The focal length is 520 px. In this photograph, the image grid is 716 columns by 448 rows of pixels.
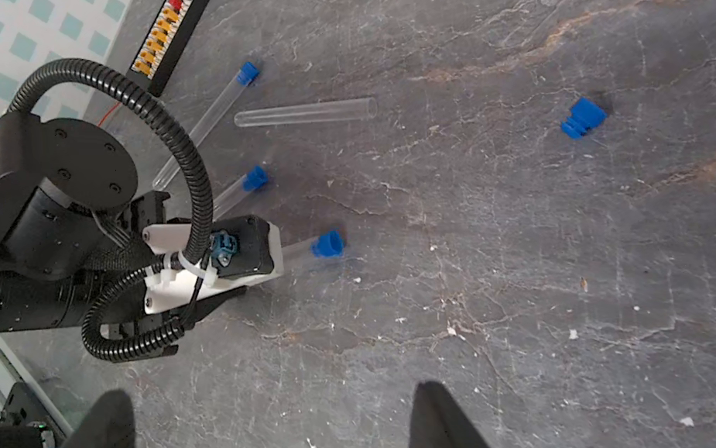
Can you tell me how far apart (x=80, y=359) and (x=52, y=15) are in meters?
0.467

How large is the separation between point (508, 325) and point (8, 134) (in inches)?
11.31

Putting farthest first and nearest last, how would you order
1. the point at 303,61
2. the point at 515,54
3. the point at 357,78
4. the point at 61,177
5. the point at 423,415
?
the point at 303,61 > the point at 357,78 > the point at 515,54 > the point at 61,177 > the point at 423,415

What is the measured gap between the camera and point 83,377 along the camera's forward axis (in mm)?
514

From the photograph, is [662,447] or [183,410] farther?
[183,410]

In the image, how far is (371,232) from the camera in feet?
1.269

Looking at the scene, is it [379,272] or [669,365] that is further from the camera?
[379,272]

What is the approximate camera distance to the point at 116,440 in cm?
8.5

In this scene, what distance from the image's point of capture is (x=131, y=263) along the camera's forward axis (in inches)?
12.12

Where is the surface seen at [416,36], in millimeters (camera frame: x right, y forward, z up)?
(44, 408, 139)

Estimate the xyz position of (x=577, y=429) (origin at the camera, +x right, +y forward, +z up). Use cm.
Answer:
(10.4, 30.0, -9.1)

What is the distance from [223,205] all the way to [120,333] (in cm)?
15.1

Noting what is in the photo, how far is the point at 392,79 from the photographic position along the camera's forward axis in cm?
41.0

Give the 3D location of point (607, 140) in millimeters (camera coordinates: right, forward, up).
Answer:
(138, 324, 47)

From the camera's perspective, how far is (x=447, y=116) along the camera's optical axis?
0.377m

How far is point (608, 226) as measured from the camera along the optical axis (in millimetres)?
313

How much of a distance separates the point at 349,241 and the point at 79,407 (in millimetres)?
332

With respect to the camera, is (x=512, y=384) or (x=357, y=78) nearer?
(x=512, y=384)

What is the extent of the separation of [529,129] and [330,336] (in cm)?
18.4

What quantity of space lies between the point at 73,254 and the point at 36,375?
0.388 m

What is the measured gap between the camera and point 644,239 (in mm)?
304

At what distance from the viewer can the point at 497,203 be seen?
0.347 metres

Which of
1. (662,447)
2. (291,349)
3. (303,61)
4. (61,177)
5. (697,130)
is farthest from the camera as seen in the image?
(303,61)
